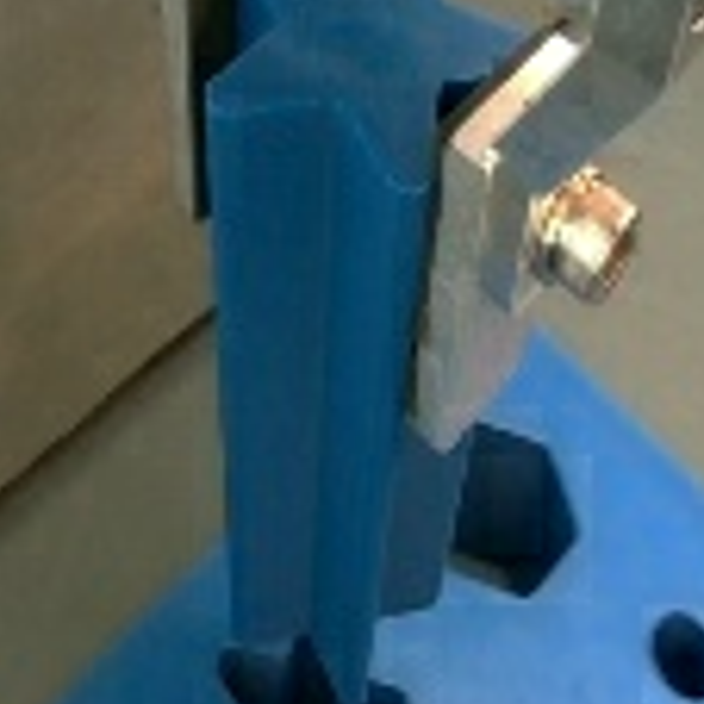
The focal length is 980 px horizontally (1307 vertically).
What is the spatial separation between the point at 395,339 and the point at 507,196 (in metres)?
0.023

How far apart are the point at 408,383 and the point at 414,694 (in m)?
0.115

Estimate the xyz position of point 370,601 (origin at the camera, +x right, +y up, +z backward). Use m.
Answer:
(0.003, -0.031, -0.162)

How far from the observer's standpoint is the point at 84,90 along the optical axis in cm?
31.5

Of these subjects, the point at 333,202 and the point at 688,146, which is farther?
the point at 688,146

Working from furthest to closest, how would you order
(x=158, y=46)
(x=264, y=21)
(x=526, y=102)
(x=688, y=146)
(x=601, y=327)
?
(x=688, y=146), (x=601, y=327), (x=158, y=46), (x=264, y=21), (x=526, y=102)

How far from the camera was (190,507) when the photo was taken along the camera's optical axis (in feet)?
1.022

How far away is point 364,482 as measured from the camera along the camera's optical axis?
146 mm

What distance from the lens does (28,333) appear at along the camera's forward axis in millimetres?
305

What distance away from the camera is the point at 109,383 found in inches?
12.69

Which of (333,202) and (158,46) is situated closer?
(333,202)

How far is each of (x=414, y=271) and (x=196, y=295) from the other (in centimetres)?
23.4

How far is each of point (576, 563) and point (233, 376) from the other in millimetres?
139

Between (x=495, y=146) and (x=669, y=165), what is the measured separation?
33.9cm

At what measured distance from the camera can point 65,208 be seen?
312mm

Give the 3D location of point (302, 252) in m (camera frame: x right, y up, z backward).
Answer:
(-0.007, 0.010, -0.133)

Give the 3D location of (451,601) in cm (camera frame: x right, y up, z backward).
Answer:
(2.5, -4.7, -24.6)

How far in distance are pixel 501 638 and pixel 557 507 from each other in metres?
0.042

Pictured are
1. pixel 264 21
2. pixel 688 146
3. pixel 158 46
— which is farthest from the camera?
pixel 688 146

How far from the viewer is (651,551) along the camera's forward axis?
0.856ft

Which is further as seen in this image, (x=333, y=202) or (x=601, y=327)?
(x=601, y=327)

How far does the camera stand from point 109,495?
0.310 m

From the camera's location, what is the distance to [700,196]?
1.365 ft
